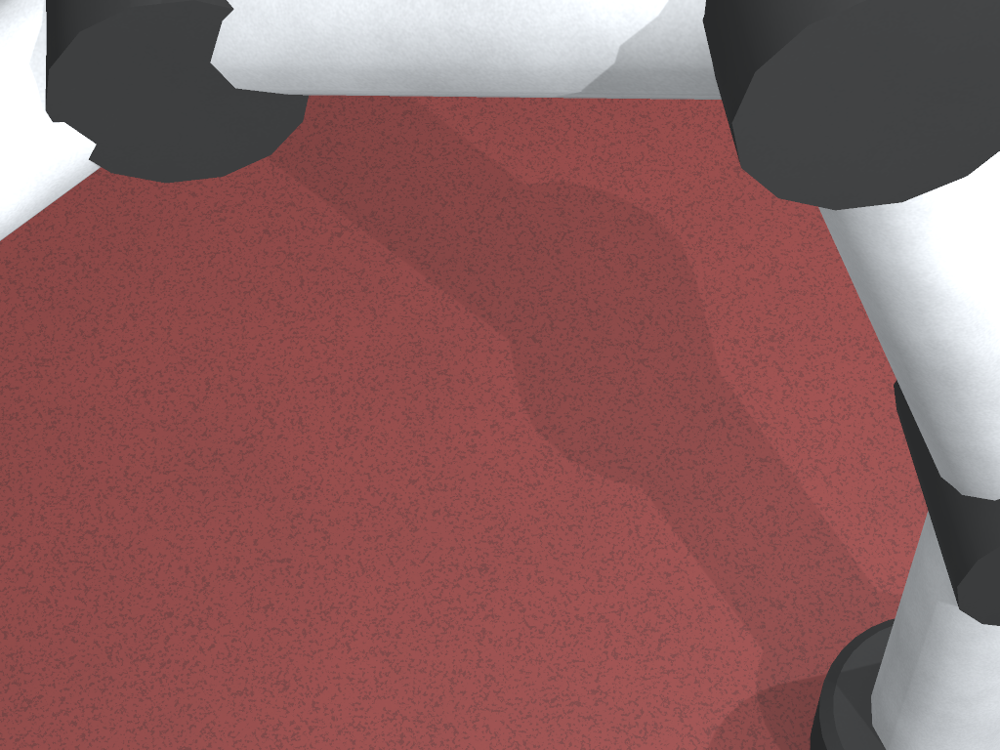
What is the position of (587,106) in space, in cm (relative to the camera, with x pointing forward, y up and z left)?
(87.5, 11.0, -3.6)

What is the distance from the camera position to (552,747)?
712 mm

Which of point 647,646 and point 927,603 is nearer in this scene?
point 927,603

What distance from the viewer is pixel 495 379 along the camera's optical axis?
79.7cm

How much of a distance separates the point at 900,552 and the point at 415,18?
390 millimetres

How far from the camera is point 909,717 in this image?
647 millimetres

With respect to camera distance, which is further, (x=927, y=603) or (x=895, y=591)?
(x=895, y=591)

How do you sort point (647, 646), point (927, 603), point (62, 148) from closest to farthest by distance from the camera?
point (62, 148), point (927, 603), point (647, 646)

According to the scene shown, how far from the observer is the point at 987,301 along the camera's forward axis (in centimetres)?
45.3

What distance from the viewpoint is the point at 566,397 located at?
31.20 inches

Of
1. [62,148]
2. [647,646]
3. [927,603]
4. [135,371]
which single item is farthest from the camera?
[135,371]

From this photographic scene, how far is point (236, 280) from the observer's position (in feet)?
2.706

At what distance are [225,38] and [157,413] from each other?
35.4 cm

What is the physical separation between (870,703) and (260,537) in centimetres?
22.4

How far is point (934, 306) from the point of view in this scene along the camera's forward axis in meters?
0.453

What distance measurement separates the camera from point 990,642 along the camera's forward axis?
1.943ft

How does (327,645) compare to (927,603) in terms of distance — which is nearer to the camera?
(927,603)

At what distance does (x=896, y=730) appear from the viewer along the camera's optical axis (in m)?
0.658

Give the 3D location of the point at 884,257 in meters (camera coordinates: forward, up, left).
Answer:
(0.440, 0.024, -0.080)

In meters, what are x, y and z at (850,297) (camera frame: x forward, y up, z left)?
(0.818, 0.030, -0.135)

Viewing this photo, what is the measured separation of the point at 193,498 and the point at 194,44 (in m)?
0.337

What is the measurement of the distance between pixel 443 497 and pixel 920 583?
21.9cm

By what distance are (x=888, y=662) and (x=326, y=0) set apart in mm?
311
